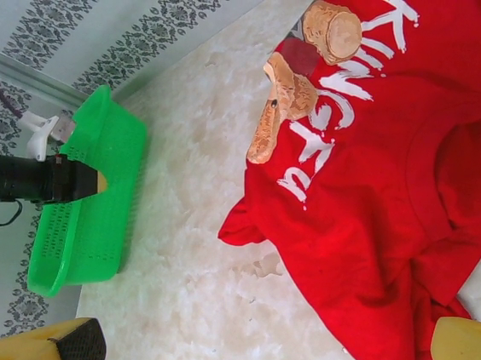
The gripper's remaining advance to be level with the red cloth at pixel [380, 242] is fifteen centimetres.
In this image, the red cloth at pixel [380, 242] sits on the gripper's right.
